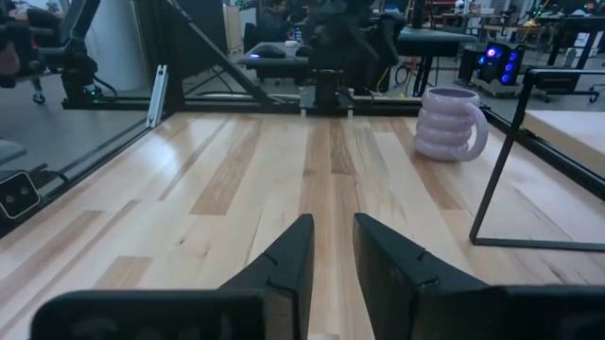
Which side of the lilac mug located at column 450, row 112 are the jaws on in the picture, left or right?
[A] right
[B] left
[B]

Gripper needs clearance from the handle located at column 465, row 155. Right or left?
[A] left
[B] right
[A]

Does pushing the gripper 30 cm ahead make its fingertips overshoot the lilac mug located at column 450, row 112?
[A] Yes
[B] No
[B]

If the gripper travels 20 cm the way it's pointing, do its fingertips pass the point level with the handle located at column 465, row 155?
[A] No
[B] Yes
[A]

